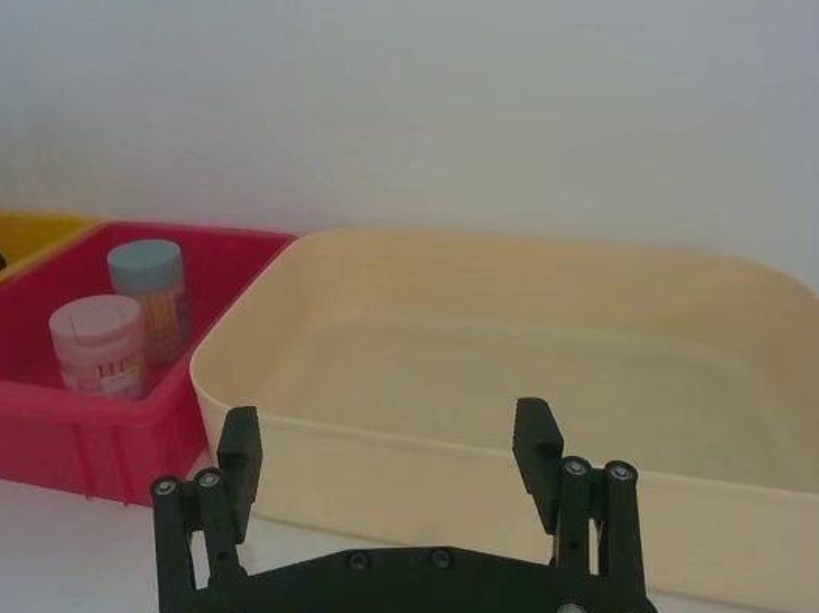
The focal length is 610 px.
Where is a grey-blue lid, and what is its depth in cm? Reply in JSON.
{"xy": [145, 266], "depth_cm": 41.0}
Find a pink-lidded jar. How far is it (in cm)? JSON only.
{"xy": [97, 330], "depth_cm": 33.4}
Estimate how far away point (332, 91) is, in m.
0.475
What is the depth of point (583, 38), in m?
0.407
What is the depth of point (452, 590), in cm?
10.6
